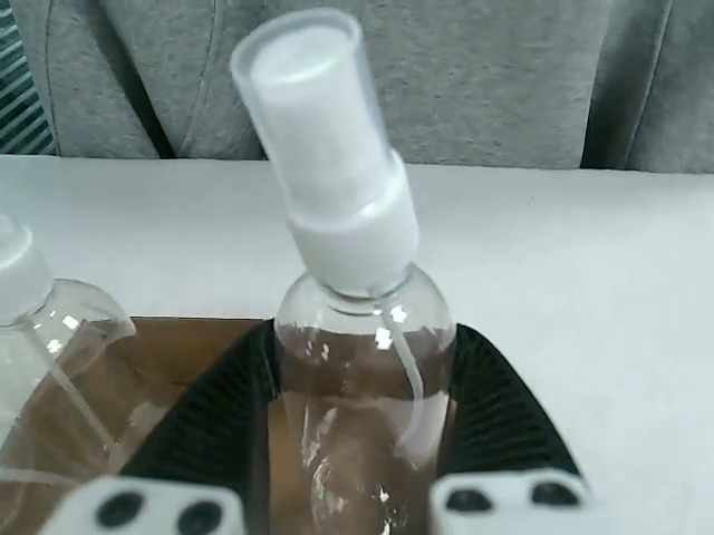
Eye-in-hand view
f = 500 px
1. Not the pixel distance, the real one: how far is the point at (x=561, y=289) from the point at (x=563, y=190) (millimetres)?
87 mm.
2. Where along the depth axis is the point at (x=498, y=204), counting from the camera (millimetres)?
313 mm.
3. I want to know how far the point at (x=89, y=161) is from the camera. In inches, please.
15.2 in.
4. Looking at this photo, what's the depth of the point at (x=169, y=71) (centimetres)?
34.2 cm.
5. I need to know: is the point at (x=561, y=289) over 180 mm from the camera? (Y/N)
Y.
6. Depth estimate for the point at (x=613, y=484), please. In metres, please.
0.193 m.
